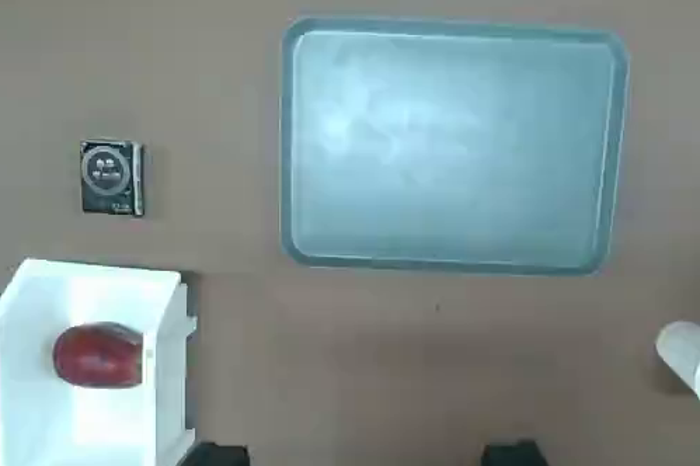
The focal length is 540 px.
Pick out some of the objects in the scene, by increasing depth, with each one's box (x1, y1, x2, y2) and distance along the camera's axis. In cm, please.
dark red fruit: [53, 323, 143, 389], 53.7 cm
small black box: [80, 140, 144, 216], 54.2 cm
blue-gray tray: [281, 18, 628, 274], 56.5 cm

